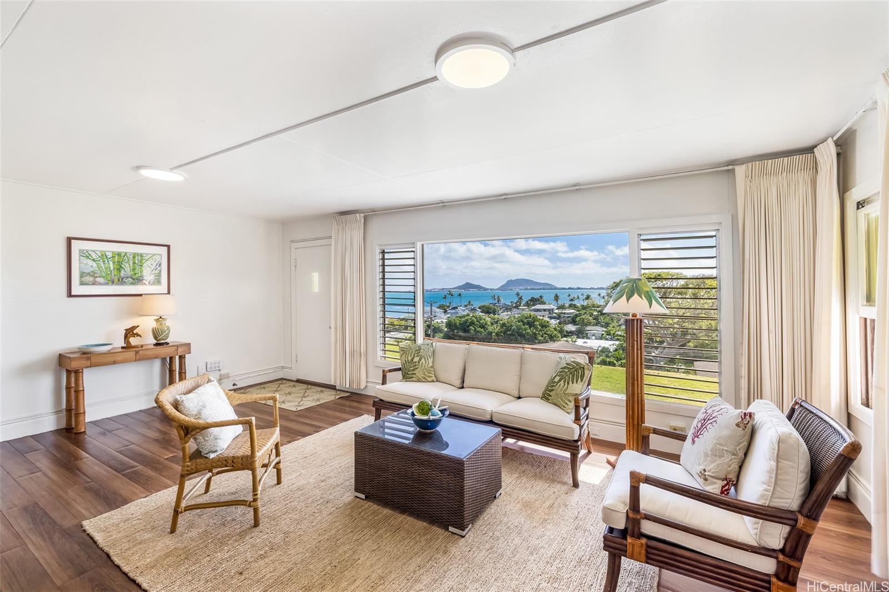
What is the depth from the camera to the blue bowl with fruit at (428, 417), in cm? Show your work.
Edges: (414, 425), (440, 400)
Physical size parallel to the image plane ≈ 24.8 cm
Size in pixels = √((440 − 414)² + (425 − 400)²) = 36 px
Focal length ≈ 390 px
Depth = focal length × physical size / size in pixels = 390 × 24.8 / 36 = 268.7 cm
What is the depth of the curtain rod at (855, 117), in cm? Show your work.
Edges: (876, 98), (834, 141)
Physical size parallel to the image plane ≈ 35.1 cm
Size in pixels = √((876 − 834)² + (141 − 98)²) = 60 px
Depth = focal length × physical size / size in pixels = 390 × 35.1 / 60 = 228.2 cm
